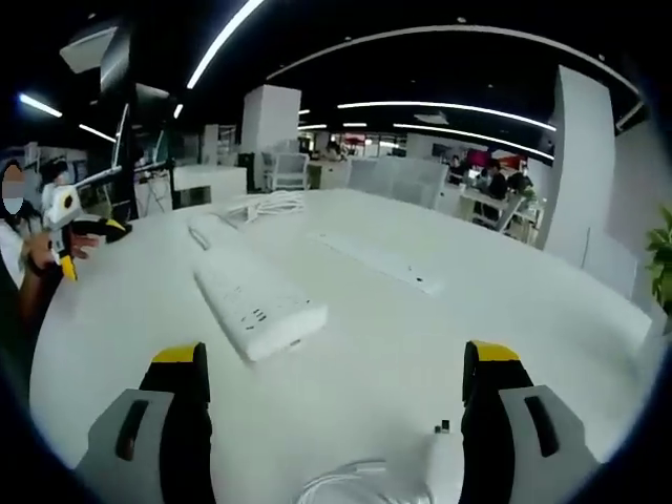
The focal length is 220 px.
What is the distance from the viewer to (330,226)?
0.527m

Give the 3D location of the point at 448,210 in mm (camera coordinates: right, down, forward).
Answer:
(1141, -415, 2007)

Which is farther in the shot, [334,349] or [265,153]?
[265,153]

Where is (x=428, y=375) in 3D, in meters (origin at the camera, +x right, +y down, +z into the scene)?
(0.086, 0.114, 0.168)

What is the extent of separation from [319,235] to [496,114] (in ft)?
14.416

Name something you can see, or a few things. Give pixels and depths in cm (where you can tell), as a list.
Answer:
- white charger [445,468]
- white desk [347,368]: 17.8 cm
- power strip [255,308]: 19.8 cm

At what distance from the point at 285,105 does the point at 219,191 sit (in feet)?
10.349

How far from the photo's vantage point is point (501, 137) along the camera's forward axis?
114.54 inches

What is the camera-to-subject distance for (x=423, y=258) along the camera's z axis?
400 mm

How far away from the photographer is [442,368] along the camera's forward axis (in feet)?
0.575

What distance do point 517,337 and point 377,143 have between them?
526.6 centimetres

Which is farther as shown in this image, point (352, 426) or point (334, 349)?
point (334, 349)

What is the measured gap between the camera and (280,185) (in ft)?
9.886

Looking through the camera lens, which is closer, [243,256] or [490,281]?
[243,256]

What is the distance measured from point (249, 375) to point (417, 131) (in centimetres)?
521.7

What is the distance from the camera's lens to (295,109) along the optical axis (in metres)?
4.036

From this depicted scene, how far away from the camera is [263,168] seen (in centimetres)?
389.9

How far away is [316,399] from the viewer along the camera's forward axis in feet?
0.478
